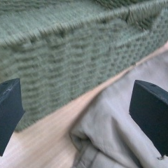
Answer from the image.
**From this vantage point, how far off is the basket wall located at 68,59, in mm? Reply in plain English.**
Its depth is about 151 mm.

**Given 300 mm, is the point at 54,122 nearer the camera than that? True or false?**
true

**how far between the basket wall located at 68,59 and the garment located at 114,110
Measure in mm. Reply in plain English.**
roughly 82 mm

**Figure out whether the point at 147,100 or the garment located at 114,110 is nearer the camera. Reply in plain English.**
The point at 147,100 is closest.

